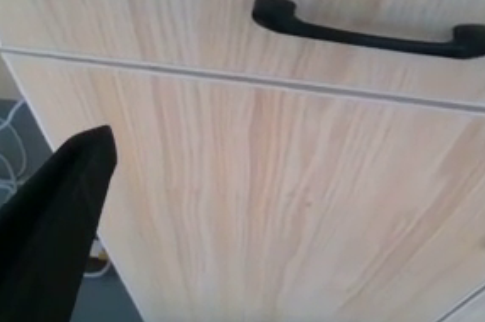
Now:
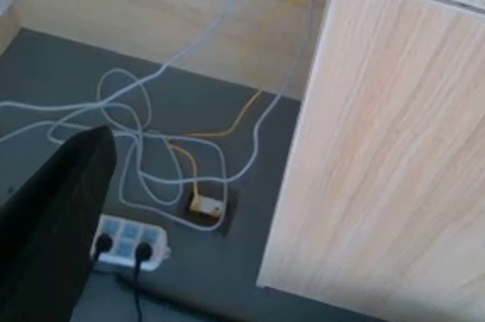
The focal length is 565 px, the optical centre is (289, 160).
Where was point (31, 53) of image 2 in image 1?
out of view
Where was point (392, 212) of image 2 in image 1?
[225, 258]
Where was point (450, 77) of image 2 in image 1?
[190, 135]
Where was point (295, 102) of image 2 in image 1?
hidden
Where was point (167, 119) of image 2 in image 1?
[41, 162]
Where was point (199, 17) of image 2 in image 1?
hidden
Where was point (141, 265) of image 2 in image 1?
out of view
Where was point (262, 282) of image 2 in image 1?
out of view
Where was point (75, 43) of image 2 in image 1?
out of view
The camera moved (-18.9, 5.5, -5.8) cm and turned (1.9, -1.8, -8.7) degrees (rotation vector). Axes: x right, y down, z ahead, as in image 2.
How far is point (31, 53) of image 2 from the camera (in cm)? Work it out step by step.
Match in image 1: out of view, so can't triangulate
Depth by eye ≈ 118.0 cm
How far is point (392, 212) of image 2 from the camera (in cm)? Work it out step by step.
Match in image 1: (225, 258)
Lens distortion: small
With the camera's turn undone = (225, 258) rotated by (-1.9, 1.8, 8.7) degrees = (227, 267)
Shift in x = 227 − 392 = -165 px
Pixels from centre = 227 − 289 = -62 px
Depth = (focal length × move right − pixels from centre × move ahead) / shift = (565 × (-18.9) − (-62) × (-5.8)) / (-165) = (-10678.5 − 359.6) / (-165) = -11038.1 / (-165) = 66.9 cm
